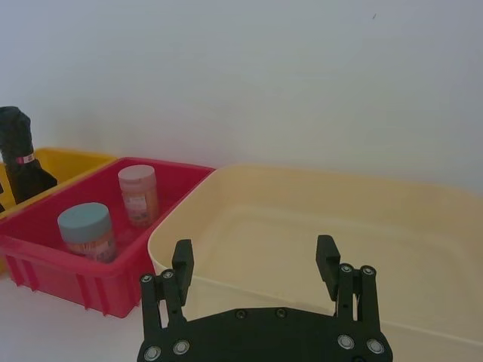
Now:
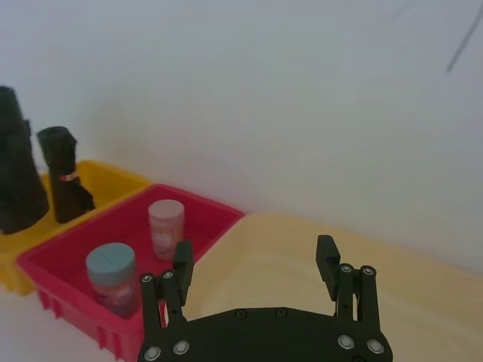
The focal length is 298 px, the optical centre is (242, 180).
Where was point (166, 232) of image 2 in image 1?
[139, 195]
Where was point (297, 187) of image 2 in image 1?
[264, 133]
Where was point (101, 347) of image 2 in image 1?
[85, 306]
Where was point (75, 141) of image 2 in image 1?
[29, 119]
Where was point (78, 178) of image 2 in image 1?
[36, 160]
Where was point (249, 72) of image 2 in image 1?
[201, 23]
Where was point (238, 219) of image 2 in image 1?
[209, 174]
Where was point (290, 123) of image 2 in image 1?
[248, 68]
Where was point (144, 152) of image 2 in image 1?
[105, 128]
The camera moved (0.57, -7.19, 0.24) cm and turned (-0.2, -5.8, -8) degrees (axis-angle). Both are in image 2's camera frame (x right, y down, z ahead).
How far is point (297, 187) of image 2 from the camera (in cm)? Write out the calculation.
Match in image 1: (264, 133)
Lens distortion: small
Corrected for the turn = (264, 133) rotated by (0.2, 5.8, 8) degrees = (301, 137)
Parallax in y = 137 - 187 = -50 px
Pixels from centre = 137 - 180 = -43 px
Depth = (focal length * move down - pixels from centre * move ahead) / parallax = (298 * (-7.19) - (-43) * 0.24) / (-50) = (-2142.62 - (-10.32)) / (-50) = -2132.3 / (-50) = 42.6 cm
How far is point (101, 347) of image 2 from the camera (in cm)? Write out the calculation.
Match in image 1: (85, 306)
Lens distortion: small
Corrected for the turn = (85, 306) rotated by (0.2, 5.8, 8) degrees = (107, 279)
Parallax in y = 279 - 347 = -68 px
Pixels from centre = 279 - 180 = 99 px
Depth = (focal length * move down - pixels from centre * move ahead) / parallax = (298 * (-7.19) - 99 * 0.24) / (-68) = (-2142.62 - 23.76) / (-68) = -2166.38 / (-68) = 31.9 cm
